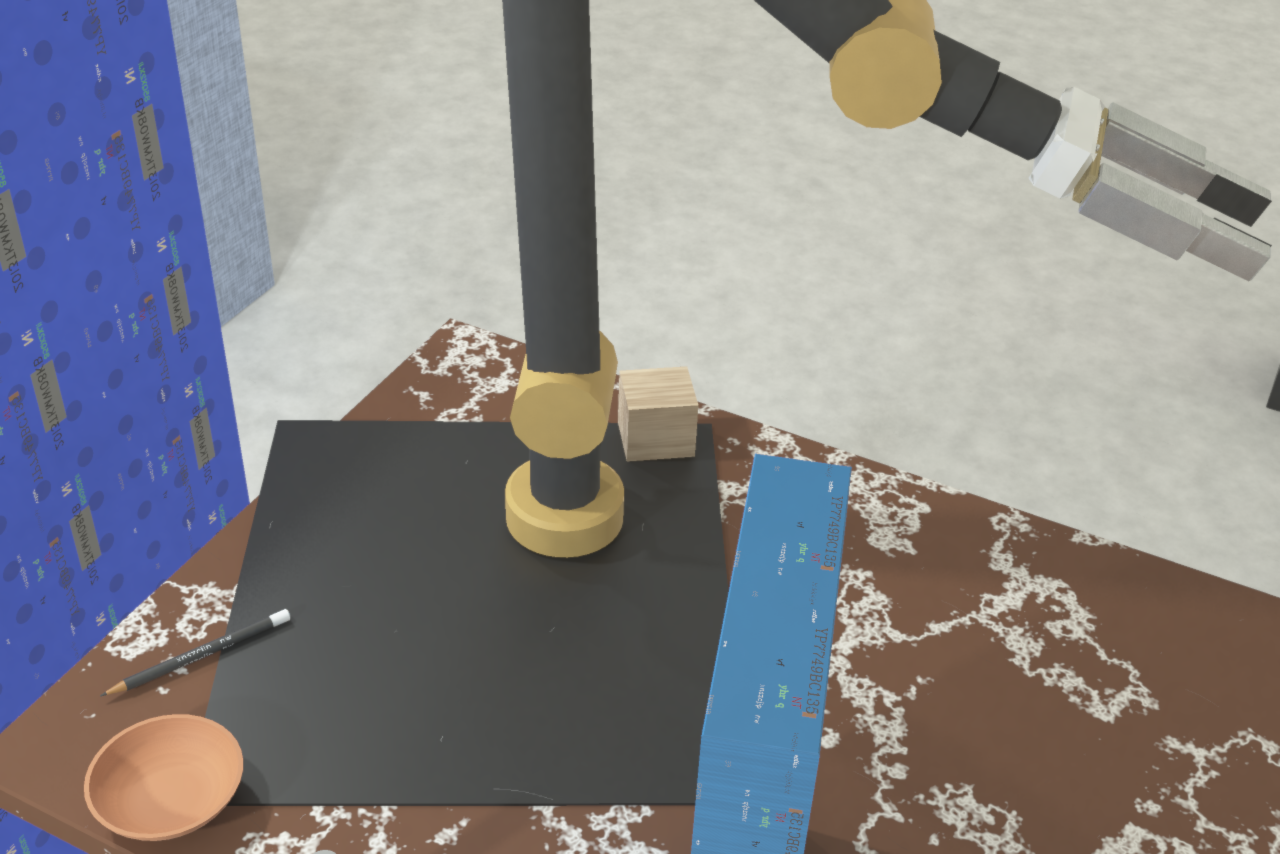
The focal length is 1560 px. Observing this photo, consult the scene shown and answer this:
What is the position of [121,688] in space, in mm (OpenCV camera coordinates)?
(-359, 181, 1082)

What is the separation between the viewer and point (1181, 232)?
98.3 cm

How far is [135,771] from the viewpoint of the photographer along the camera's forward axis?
1.026 metres

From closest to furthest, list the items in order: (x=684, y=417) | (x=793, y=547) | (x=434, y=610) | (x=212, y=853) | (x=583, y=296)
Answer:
(x=793, y=547)
(x=212, y=853)
(x=583, y=296)
(x=434, y=610)
(x=684, y=417)

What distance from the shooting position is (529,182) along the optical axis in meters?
1.023

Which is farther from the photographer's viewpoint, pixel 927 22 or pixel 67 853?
pixel 67 853

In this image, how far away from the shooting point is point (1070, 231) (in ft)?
10.924

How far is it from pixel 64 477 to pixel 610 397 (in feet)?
2.078

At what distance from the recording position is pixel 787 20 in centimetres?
97.8

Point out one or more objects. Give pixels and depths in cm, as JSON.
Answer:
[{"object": "box", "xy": [773, 662], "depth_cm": 71.6}, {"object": "block", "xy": [657, 413], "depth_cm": 127.0}]

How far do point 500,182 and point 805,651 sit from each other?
109.73 inches

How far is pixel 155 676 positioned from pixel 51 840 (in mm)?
680

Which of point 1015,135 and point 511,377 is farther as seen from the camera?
point 511,377

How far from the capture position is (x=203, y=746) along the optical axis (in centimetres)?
103.7

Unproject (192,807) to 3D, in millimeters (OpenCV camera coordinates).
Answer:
(-288, 245, 1008)

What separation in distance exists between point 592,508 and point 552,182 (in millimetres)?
287

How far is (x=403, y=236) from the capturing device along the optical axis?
3.226m

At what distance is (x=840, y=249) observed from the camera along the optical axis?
10.641 feet
